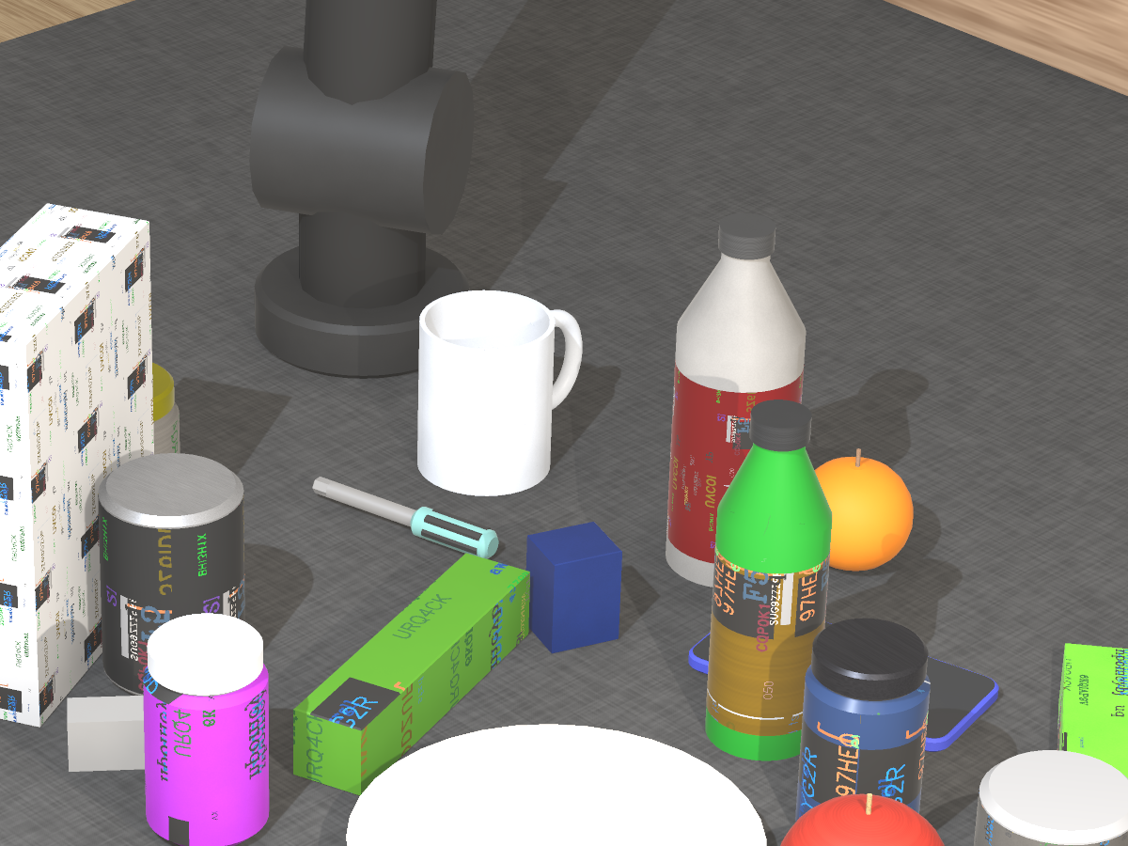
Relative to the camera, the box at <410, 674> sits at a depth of 2.02 meters.
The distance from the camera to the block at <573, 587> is 2.10 meters.
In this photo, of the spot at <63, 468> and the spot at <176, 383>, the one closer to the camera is the spot at <63, 468>.
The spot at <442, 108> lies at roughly 2.33 meters from the camera.
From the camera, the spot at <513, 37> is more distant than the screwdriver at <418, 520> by 0.64 meters.
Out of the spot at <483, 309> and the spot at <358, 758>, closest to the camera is the spot at <358, 758>.
